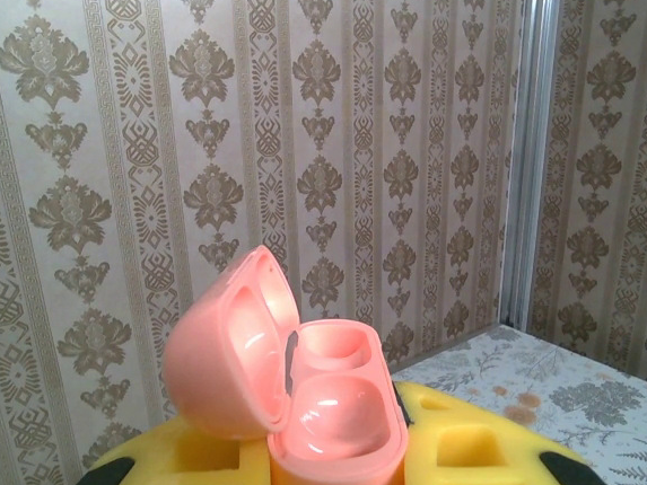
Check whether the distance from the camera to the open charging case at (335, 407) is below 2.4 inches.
Nope.

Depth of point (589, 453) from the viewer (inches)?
About 19.3 inches.

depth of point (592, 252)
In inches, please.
About 28.4 inches.

